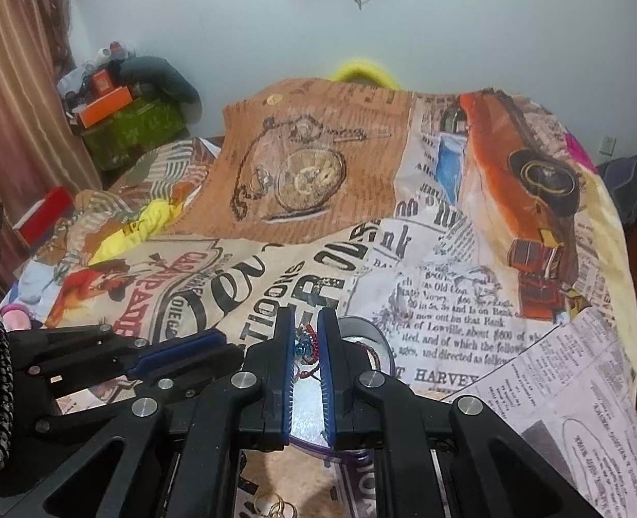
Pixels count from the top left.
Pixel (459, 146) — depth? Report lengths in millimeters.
525 millimeters
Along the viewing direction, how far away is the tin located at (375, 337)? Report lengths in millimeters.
210 millimeters
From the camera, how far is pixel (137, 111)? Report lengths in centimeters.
125.1 centimeters
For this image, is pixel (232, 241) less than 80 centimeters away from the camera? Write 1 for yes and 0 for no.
1
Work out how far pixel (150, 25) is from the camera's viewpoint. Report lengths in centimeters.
118.2 centimeters
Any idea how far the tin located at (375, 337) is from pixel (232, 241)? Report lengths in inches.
13.0 inches
